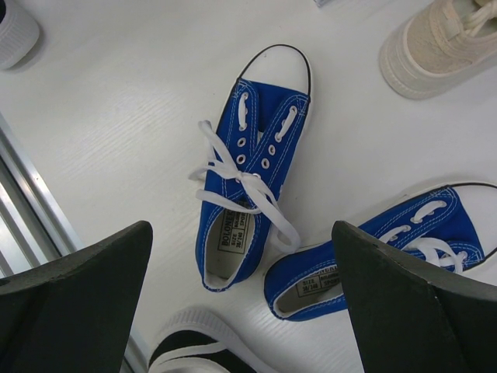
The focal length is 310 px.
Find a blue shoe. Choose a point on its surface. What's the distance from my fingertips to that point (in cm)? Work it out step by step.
Where the fingertips would meet: at (240, 230), depth ≈ 14.9 cm
Blue shoe: at (252, 144), depth ≈ 27.8 cm
Forward = object depth - fingertip depth = 27.8 - 14.9 = 12.9 cm
Right of the fingertips ≈ 0.8 cm
Down from the fingertips ≈ -6.1 cm
Total distance = √(forward² + right² + down²) = √(12.9² + 0.8² + (-6.1)²) = 14.3 cm
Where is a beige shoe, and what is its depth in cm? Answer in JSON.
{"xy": [446, 44], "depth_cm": 26.2}
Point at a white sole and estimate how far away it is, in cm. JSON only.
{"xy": [196, 318], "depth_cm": 29.2}
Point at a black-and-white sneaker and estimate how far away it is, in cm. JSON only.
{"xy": [197, 341], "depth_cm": 26.2}
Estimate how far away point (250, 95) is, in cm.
29.7
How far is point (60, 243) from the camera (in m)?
0.33
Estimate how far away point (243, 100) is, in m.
0.30
